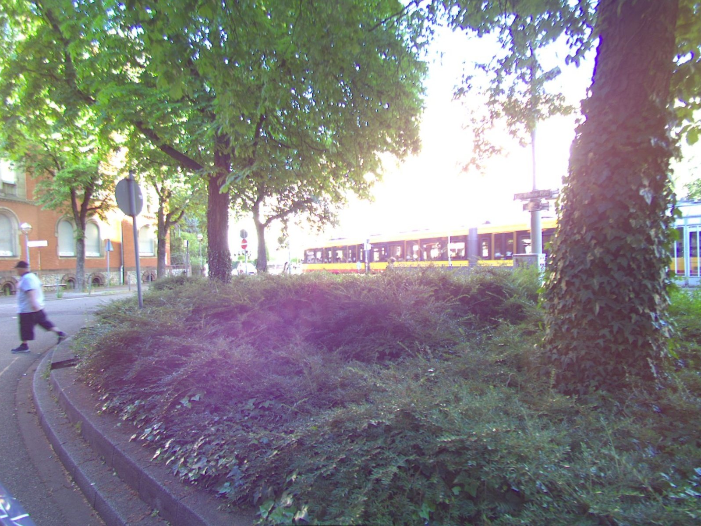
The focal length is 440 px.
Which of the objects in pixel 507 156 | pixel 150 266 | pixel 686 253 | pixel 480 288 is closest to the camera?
pixel 686 253

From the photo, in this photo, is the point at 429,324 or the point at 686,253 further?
the point at 429,324

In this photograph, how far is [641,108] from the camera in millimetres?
3088

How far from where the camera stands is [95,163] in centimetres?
2245

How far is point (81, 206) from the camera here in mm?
28737

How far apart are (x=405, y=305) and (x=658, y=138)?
9.17ft

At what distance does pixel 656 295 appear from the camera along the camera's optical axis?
3.04 metres

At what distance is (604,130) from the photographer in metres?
3.20

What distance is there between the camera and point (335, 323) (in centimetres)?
583

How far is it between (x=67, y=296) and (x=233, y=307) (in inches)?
911

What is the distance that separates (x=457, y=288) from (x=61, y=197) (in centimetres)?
2395

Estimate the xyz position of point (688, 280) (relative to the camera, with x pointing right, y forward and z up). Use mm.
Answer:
(2282, 3062, -114)

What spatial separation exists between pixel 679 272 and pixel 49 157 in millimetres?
25857

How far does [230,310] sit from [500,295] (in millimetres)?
3827

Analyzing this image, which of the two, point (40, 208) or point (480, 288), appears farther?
point (40, 208)

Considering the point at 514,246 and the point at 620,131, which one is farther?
the point at 514,246

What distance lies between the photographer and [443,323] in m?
5.06

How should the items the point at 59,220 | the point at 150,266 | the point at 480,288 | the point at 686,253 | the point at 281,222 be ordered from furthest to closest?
1. the point at 150,266
2. the point at 59,220
3. the point at 281,222
4. the point at 480,288
5. the point at 686,253

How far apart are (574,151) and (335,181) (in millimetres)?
14144

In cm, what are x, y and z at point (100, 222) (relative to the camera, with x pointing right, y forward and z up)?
(-1765, 3002, 275)

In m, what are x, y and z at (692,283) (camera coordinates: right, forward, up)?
(2.26, 3.00, -0.13)

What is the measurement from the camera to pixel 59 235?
27352mm

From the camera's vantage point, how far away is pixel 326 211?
21633 millimetres
